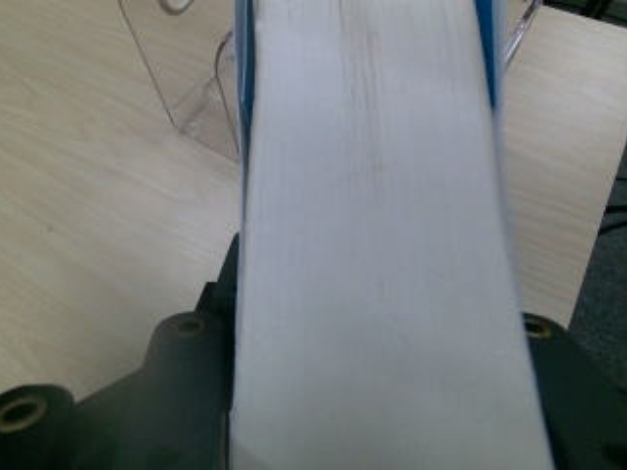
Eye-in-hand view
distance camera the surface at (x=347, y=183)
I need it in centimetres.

Around 7.6 cm.

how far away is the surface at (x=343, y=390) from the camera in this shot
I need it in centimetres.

Around 6.3 cm.

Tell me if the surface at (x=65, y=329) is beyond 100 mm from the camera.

Yes.

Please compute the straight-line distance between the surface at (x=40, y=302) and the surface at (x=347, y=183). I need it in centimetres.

Around 34.2 cm.

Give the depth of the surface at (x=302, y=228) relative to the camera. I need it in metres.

Around 0.073 m.

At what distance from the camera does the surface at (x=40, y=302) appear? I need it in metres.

Around 0.327 m.

